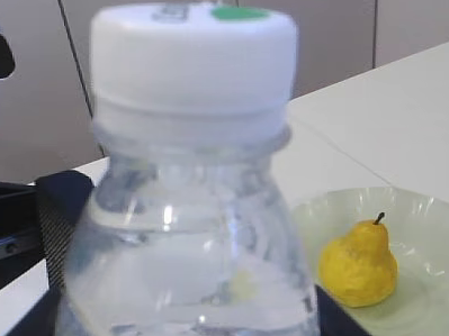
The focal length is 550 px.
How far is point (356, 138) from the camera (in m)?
0.850
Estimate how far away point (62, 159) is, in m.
1.231
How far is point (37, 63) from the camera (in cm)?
109.8
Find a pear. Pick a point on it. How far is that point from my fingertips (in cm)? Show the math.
Where the fingertips would meet: at (180, 300), depth ≈ 12.1 cm
Pear: at (358, 264), depth ≈ 54.7 cm
Forward = object depth - fingertip depth = 54.7 - 12.1 = 42.6 cm
Right of the fingertips ≈ 17.2 cm
Down from the fingertips ≈ 5.4 cm
Straight-line distance = sqrt(forward^2 + right^2 + down^2) = sqrt(42.6^2 + 17.2^2 + 5.4^2) = 46.3 cm
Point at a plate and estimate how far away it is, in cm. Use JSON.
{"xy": [431, 274], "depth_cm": 59.5}
